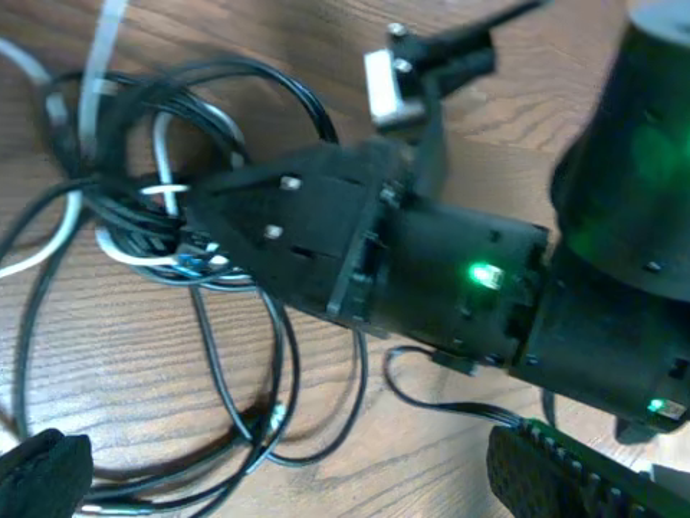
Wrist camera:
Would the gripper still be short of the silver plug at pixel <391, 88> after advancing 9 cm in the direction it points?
Yes.
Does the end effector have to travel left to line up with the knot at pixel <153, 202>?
Yes.
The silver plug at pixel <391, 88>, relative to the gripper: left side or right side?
Right.
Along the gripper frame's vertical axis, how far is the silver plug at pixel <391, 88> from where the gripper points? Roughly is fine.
Up 5 cm.
